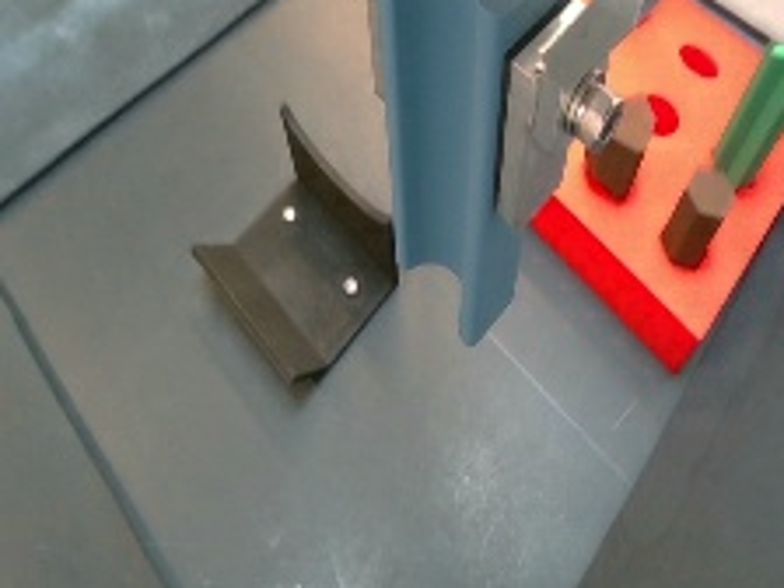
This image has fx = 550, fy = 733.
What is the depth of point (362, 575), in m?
0.360
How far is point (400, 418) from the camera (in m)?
0.403
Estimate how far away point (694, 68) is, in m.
0.502
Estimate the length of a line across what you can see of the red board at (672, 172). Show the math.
True size ≈ 23.7 cm
Edge pixels: (600, 295), (751, 42)
Apparent size = √((751 − 600)² + (295 − 42)²) = 295 px
